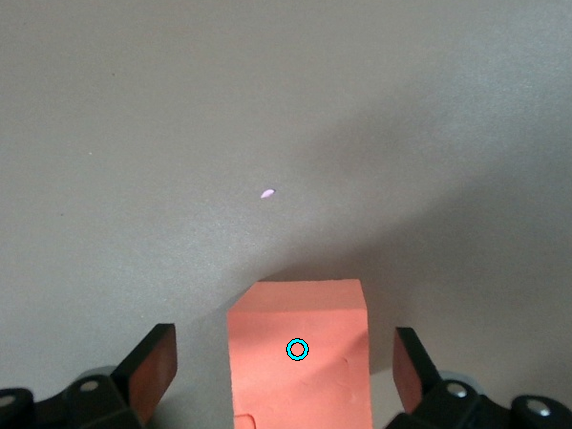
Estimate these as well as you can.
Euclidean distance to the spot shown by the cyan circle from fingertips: 0.2 inches.
